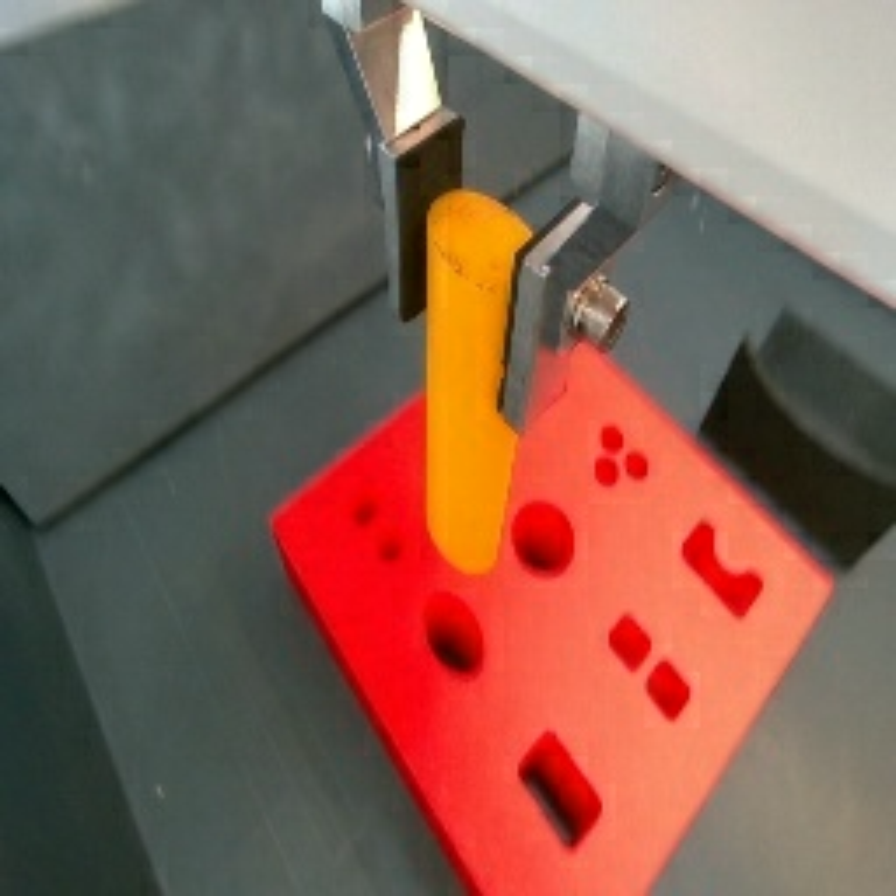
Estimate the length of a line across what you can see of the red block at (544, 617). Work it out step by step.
Physical size ≈ 23.1 cm
Edges: (400, 762), (707, 456)
Apparent size = sqrt((707 - 400)^2 + (762 - 456)^2) = 433 px
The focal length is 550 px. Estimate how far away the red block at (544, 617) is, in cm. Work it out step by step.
Distance from the camera = focal length * physical size / apparent size = 550 * 23.1 / 433 = 29.3 cm
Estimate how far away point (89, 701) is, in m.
0.313
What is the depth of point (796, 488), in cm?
37.0
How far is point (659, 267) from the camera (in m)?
0.501
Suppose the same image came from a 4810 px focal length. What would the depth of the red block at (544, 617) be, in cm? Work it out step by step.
Distance from the camera = focal length * physical size / apparent size = 4810 * 23.1 / 433 = 256.6 cm
